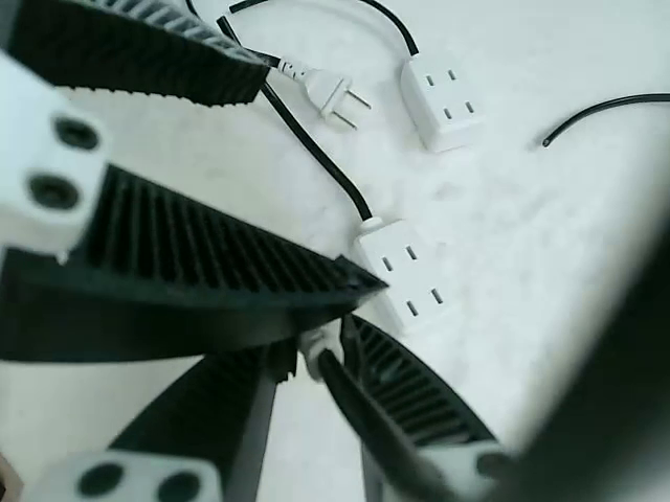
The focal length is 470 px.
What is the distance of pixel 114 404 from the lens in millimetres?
213

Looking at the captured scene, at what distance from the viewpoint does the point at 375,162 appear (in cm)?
25.9

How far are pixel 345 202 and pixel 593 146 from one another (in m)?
0.132

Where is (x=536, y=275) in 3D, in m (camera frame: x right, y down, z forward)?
(0.098, 0.015, 0.226)

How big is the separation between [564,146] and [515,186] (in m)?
0.035

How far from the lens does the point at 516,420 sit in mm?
203

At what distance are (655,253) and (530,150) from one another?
7.8 centimetres

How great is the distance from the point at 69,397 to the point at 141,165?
0.400 feet

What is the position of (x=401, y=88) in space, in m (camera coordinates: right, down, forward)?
(0.042, -0.091, 0.276)

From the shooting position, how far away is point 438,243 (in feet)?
0.784

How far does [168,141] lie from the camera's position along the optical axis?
0.266 meters

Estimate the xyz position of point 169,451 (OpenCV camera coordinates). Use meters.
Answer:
(-0.027, 0.035, 0.080)

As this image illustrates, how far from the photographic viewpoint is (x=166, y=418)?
0.087 meters

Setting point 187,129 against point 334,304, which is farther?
point 187,129

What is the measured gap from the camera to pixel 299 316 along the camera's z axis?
0.296 feet

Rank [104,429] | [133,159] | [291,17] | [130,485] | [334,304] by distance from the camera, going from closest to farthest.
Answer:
[130,485] < [334,304] < [104,429] < [133,159] < [291,17]

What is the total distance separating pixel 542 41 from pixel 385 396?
0.839ft

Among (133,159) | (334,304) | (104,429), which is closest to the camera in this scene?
(334,304)

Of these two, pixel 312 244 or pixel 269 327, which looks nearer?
pixel 269 327

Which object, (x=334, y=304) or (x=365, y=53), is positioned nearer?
(x=334, y=304)

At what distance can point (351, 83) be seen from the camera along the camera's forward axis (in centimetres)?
28.0

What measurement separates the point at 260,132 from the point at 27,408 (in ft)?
0.579

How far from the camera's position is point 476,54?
0.274m
